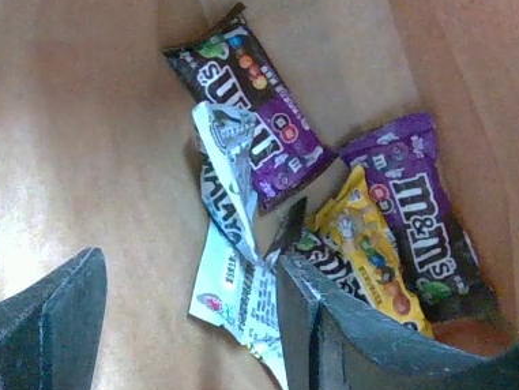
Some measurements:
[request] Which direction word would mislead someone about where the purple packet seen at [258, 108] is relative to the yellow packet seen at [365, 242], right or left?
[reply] right
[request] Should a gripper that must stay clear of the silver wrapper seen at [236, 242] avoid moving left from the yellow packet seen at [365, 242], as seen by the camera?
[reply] yes
